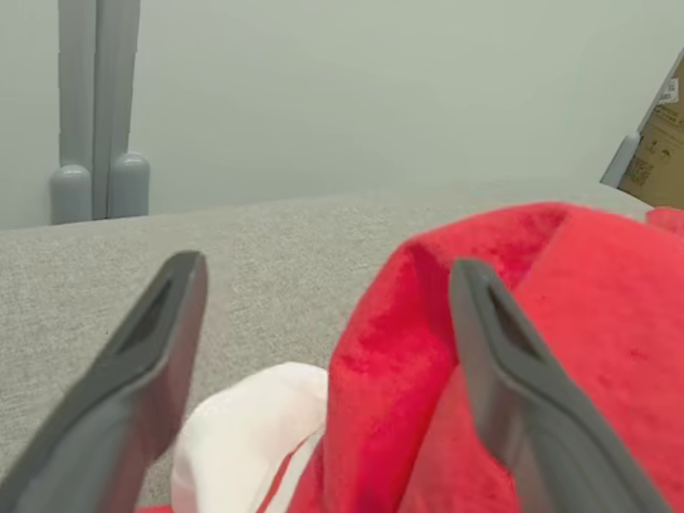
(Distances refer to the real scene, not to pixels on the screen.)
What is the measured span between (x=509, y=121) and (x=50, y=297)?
0.697 meters

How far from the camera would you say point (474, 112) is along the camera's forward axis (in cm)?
77.2

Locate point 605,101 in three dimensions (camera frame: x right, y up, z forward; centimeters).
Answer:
(37.3, 22.1, 88.1)

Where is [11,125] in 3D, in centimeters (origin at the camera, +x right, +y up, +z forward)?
(-27.5, 11.0, 49.1)

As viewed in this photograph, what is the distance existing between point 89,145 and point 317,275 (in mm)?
359

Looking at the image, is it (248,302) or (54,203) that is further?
(54,203)

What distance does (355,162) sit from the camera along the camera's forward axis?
73.0cm

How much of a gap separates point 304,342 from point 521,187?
278 mm

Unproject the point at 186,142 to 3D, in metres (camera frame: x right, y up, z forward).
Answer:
(-0.156, 0.114, 0.606)

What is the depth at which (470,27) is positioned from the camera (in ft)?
2.243

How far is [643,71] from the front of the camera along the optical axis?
87.9 cm

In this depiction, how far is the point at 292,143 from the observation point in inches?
26.31

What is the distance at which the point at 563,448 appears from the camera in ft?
0.249

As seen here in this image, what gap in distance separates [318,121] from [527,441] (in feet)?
2.012

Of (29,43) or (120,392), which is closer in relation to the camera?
(120,392)

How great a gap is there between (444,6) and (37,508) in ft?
2.196

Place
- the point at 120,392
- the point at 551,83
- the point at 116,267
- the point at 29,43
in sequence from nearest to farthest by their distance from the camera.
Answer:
the point at 120,392 → the point at 116,267 → the point at 29,43 → the point at 551,83

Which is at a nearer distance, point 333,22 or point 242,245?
point 242,245

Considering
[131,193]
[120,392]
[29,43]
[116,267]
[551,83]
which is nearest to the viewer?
[120,392]

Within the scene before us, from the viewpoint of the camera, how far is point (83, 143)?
0.546 meters

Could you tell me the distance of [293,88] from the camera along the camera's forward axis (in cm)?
62.5

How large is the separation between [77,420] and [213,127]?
565mm

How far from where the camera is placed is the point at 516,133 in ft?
2.738
